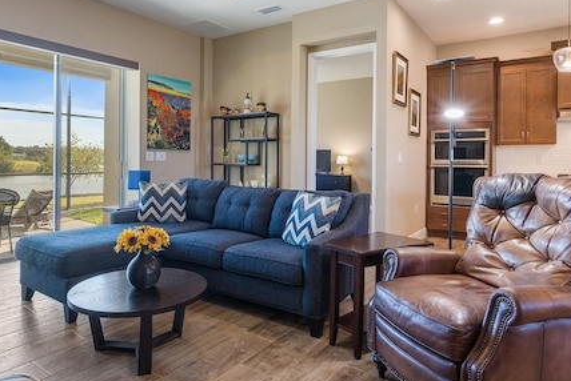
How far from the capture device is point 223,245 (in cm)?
295

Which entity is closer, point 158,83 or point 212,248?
point 212,248

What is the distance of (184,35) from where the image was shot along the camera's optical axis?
553cm

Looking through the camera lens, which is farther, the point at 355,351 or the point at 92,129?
the point at 92,129

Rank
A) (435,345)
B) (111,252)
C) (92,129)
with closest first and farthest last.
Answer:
(435,345) < (111,252) < (92,129)

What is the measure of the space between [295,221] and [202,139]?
11.3 ft

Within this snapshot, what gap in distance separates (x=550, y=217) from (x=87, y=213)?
4.86 metres

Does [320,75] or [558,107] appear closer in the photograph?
[558,107]

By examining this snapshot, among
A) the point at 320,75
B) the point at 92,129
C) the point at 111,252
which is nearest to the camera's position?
the point at 111,252

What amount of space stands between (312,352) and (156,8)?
170 inches

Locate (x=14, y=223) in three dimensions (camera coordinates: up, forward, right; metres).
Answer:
(-0.35, 4.25, -3.04)

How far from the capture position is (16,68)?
4040 millimetres

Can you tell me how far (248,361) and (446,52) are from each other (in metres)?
5.69

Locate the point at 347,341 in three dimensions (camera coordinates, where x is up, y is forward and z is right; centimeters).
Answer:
(-94, 252, 38)

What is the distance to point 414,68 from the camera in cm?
507

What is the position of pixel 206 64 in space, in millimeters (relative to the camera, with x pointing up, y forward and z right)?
(1974, 5848, -1245)

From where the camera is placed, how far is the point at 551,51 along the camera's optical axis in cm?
531

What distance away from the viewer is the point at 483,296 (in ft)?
6.01

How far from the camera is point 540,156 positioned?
549cm

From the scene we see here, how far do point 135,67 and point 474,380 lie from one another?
485cm

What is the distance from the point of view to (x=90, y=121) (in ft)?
15.8

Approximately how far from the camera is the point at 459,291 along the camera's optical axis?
1.88 metres

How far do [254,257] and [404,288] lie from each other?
1.12m
